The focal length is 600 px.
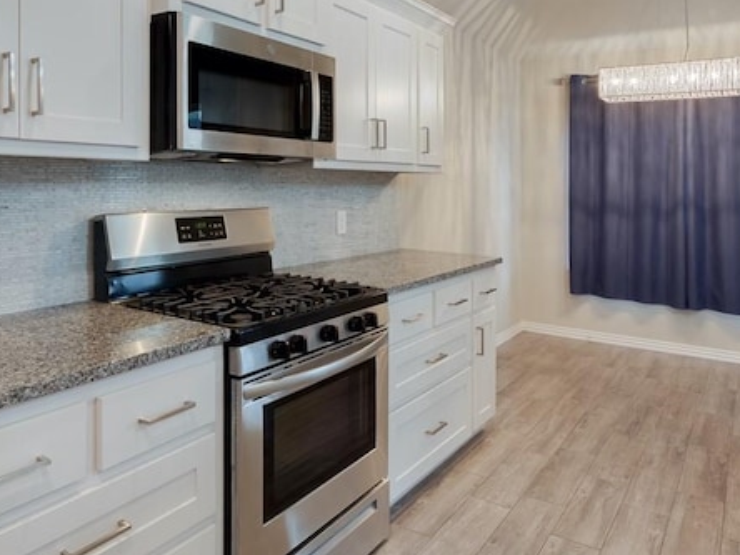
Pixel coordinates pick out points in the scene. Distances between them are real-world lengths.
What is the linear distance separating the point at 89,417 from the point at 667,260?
4.53m

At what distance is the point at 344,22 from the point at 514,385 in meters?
2.58

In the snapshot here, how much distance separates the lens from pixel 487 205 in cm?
479

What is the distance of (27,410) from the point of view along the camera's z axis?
118 cm

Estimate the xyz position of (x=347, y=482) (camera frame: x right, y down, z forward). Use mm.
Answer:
(-74, 682, 2023)

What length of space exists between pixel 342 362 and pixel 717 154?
3.82 metres

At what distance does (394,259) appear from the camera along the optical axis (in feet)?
10.1

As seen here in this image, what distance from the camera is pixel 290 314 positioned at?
172 cm

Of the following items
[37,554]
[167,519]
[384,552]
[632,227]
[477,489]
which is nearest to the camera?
[37,554]

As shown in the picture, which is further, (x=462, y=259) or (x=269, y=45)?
(x=462, y=259)

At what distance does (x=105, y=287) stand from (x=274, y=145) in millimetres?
729

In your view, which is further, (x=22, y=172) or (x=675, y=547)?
(x=675, y=547)

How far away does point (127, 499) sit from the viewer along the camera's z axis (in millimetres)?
1370

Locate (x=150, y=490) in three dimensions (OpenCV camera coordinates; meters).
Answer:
(-0.51, 0.49, 1.42)

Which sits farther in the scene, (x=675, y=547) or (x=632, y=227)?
(x=632, y=227)

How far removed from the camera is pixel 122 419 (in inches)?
52.8

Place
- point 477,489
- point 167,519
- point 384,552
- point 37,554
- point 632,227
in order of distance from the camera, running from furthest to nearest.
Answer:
point 632,227 → point 477,489 → point 384,552 → point 167,519 → point 37,554

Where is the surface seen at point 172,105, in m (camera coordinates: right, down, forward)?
(-0.58, -0.50, 1.78)

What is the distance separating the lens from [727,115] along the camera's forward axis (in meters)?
4.31

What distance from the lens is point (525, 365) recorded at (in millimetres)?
4493

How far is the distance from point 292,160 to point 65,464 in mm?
1465

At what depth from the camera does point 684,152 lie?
14.9ft

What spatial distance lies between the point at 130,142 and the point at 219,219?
0.58m
